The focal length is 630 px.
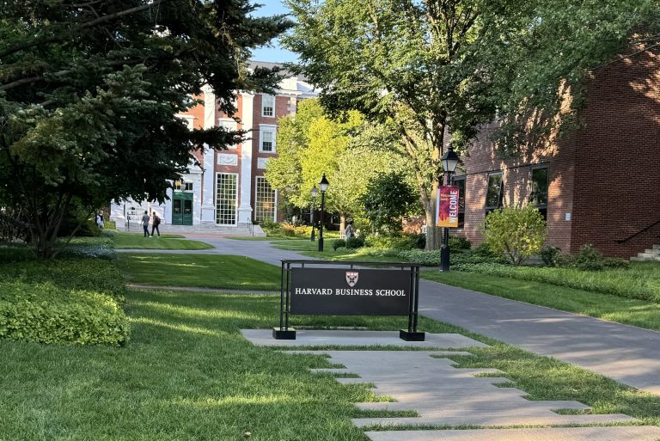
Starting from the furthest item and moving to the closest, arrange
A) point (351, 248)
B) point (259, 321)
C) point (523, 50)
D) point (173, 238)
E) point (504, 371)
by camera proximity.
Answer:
point (173, 238) → point (351, 248) → point (523, 50) → point (259, 321) → point (504, 371)

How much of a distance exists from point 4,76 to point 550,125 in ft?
53.9

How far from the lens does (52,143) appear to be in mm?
6988

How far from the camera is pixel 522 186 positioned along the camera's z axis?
2456 centimetres

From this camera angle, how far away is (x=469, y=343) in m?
8.47

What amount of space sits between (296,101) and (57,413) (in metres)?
58.5

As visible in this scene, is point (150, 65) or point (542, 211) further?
point (542, 211)

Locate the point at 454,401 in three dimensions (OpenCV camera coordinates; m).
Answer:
(1.06, 1.54, 5.39)

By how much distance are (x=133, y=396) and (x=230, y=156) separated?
5492 centimetres

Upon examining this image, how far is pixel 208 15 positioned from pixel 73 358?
6.67m

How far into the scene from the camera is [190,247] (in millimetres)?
30594

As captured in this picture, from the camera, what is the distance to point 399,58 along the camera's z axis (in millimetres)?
21000

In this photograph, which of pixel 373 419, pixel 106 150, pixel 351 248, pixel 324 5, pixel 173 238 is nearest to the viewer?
pixel 373 419

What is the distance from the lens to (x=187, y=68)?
10.8 m

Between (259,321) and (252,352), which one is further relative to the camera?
(259,321)

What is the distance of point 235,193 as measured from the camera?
58.9 metres

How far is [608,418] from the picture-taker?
5.09 m

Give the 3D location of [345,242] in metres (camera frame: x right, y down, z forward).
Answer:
(0.80, 1.13, 31.97)

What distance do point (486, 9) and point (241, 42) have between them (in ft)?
33.9

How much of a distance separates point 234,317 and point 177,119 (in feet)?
15.7

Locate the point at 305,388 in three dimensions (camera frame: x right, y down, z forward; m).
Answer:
(-0.21, 1.46, 5.46)

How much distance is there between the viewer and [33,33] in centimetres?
1030
